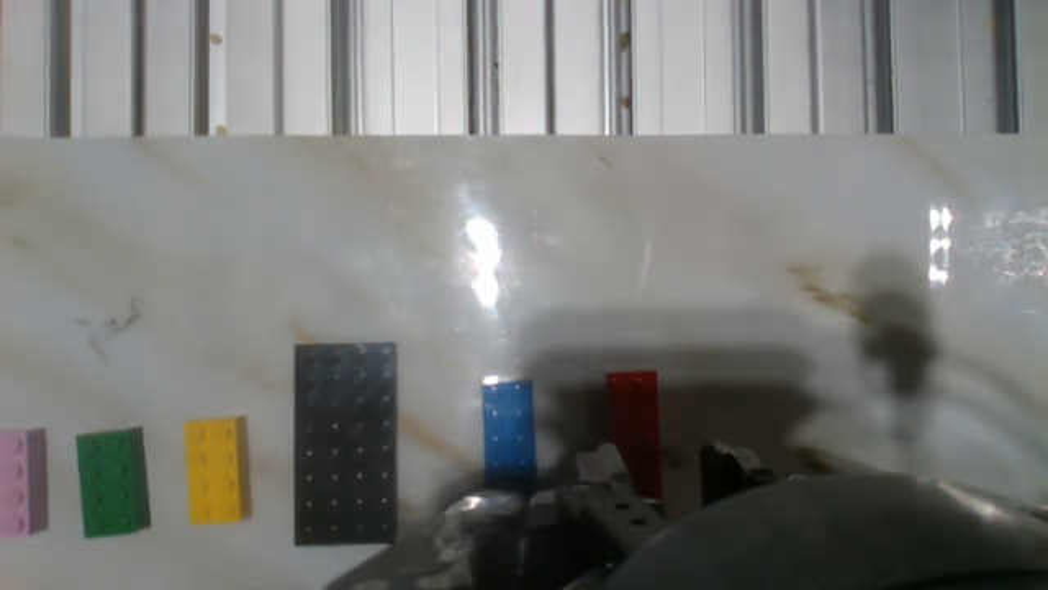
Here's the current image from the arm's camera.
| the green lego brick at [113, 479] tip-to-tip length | 1.2 inches |
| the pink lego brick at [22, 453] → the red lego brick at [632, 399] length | 7.5 inches |
